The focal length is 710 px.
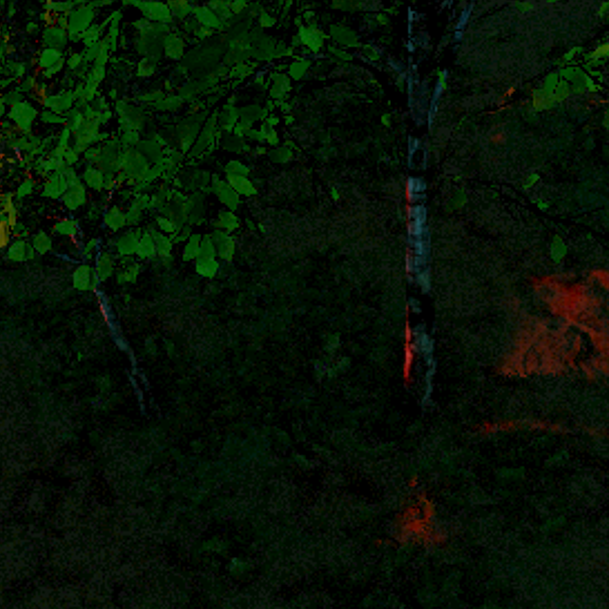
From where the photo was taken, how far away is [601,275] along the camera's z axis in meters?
9.59

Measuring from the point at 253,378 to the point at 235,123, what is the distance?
5.55m

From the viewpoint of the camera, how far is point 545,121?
38.5 feet

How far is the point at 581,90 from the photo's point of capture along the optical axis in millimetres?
5659

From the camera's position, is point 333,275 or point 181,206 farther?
point 333,275

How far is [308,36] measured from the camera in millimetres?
2919

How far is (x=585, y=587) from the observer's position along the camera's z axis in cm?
618

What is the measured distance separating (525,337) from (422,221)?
2.78 metres

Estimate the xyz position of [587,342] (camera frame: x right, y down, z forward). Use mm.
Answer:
(3193, 527, 8679)

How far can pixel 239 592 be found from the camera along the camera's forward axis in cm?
661

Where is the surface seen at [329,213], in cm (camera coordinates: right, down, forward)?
(32, -134, 1216)

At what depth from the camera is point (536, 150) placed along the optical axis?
451 inches

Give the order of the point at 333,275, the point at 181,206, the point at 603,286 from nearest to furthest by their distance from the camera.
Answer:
the point at 181,206, the point at 603,286, the point at 333,275

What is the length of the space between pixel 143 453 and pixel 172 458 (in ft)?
1.56

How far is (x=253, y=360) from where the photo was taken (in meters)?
9.17

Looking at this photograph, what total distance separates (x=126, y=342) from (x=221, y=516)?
229 centimetres

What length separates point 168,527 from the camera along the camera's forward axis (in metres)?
7.40

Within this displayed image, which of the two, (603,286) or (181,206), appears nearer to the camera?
(181,206)

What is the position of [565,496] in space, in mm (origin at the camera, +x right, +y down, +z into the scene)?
(2511, 1902, 7009)

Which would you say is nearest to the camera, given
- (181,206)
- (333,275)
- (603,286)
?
(181,206)

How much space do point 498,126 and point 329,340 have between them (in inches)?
213

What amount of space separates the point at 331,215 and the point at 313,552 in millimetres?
6433
